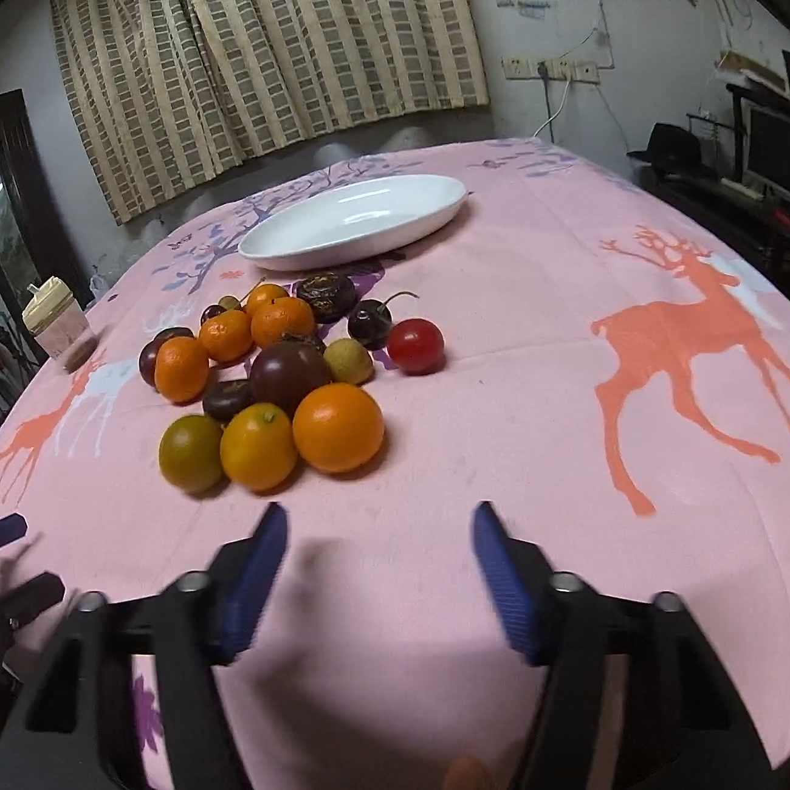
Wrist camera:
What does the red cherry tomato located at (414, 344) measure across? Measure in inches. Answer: 1.2 in
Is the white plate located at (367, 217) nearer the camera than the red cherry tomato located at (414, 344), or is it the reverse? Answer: The red cherry tomato
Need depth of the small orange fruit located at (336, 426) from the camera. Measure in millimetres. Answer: 147 mm
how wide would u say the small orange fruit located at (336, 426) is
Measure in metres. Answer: 0.037 m
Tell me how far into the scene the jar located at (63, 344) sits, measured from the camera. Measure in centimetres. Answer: 35.4 cm
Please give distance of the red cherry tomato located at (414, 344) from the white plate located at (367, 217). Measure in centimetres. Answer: 30.3 cm
